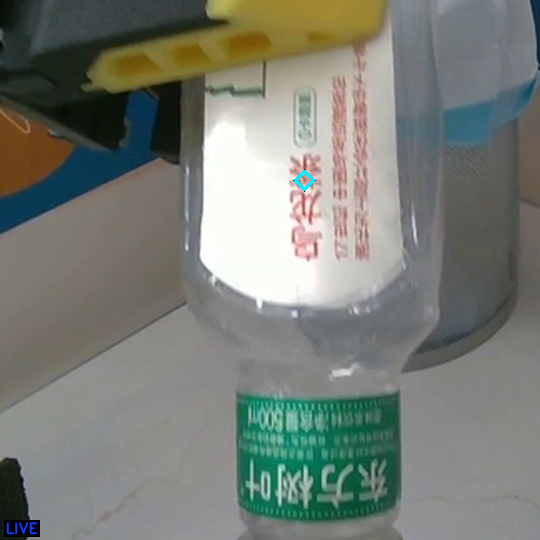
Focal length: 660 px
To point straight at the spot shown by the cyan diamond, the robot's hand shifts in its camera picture up.
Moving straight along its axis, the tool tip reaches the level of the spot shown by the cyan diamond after six centimetres.
